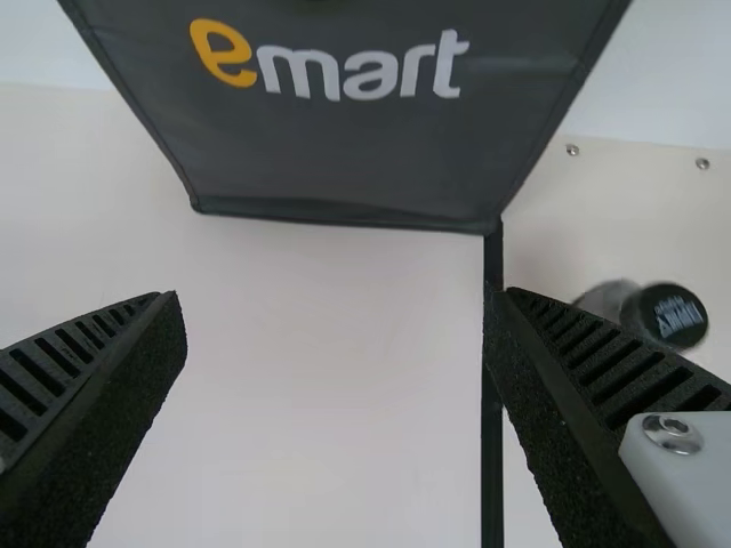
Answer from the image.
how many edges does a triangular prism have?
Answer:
A triangular prism has nine edges.
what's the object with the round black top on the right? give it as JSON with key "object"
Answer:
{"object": "bottle"}
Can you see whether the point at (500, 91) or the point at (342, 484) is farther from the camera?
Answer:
the point at (342, 484)
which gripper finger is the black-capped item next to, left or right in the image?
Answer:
The black-capped item is next to the right gripper finger.
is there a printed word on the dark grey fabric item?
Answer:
Yes, the dark grey fabric item has a word printed on it.
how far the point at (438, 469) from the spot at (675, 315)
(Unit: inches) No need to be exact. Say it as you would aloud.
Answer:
eight inches
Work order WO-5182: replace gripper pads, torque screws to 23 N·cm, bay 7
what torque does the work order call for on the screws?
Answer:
23 N·cm
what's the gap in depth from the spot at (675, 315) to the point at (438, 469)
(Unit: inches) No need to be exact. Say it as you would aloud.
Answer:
five inches
